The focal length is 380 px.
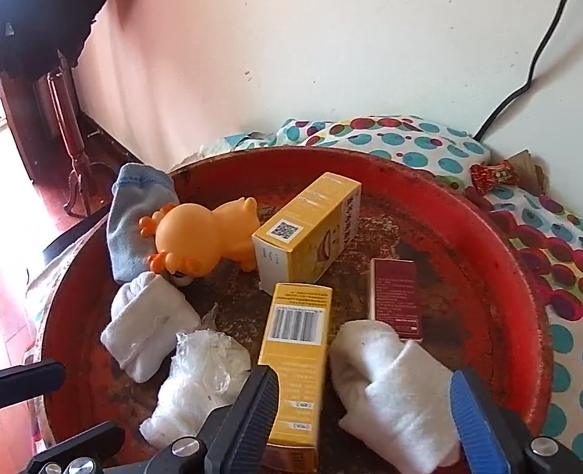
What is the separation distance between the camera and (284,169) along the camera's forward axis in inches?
13.39

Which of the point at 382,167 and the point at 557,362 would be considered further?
the point at 382,167

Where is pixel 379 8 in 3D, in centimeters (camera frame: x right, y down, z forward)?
(9.3, -28.7, 39.6)

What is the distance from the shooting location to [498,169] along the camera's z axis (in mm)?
329

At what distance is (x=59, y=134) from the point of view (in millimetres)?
1949

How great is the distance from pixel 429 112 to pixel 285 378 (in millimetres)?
378

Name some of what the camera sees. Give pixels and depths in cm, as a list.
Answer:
- rolled white sock [396,401]: 14.5 cm

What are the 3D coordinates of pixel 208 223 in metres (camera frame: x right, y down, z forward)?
(-0.054, -0.009, 0.238)

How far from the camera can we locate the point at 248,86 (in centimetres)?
67.3

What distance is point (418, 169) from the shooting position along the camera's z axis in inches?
13.08

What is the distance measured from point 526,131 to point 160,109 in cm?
100.9

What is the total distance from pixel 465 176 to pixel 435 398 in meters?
0.247

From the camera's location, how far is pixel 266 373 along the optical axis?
0.339 feet

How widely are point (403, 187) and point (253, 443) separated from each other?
0.263 m

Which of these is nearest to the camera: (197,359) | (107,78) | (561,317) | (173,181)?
(197,359)

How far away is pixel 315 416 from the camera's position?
0.467 ft

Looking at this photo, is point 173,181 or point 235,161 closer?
point 173,181

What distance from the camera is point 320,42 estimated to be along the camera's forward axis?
493mm
